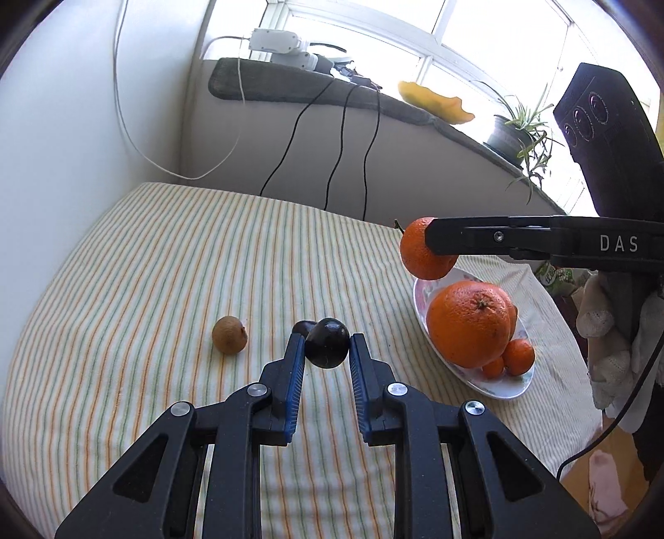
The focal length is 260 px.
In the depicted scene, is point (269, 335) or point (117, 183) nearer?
point (269, 335)

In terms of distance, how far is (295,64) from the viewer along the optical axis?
1.129 ft

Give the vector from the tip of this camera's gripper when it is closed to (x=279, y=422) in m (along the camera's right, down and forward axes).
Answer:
(-0.014, 0.010, -0.063)

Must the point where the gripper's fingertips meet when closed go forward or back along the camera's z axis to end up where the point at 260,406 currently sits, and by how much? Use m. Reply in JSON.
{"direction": "back", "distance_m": 0.058}

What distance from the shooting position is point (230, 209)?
29.5 centimetres

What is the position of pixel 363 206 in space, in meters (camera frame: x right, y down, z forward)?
(0.077, -0.148, 0.533)

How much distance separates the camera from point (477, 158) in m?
0.46

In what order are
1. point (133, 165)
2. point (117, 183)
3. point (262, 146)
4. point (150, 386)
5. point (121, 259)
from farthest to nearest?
point (262, 146), point (133, 165), point (117, 183), point (121, 259), point (150, 386)

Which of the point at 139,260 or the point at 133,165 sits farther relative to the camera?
the point at 133,165

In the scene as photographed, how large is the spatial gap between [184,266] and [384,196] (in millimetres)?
431

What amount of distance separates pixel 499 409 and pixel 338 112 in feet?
1.61

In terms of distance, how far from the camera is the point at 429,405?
69 millimetres

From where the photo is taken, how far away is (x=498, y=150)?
507 millimetres

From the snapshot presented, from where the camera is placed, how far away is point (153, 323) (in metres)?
0.16

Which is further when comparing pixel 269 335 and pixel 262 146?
pixel 262 146

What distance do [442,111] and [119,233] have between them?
22.83 inches

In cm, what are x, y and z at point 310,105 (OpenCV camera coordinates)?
(-2.9, -29.6, 37.4)

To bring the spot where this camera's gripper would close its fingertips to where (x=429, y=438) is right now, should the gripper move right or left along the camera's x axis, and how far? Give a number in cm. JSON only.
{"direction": "right", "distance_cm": 2.8}

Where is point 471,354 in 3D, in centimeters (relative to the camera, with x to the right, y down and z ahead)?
(10.4, 5.7, 15.7)

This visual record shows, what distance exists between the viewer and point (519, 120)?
1.377 ft

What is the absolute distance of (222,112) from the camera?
1.193 feet

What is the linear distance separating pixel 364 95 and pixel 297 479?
0.52m

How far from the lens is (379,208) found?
54.2 cm

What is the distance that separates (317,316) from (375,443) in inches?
6.17

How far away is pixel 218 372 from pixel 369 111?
0.46 m

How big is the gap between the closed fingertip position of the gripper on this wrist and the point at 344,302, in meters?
0.12

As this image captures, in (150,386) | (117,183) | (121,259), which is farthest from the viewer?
(117,183)
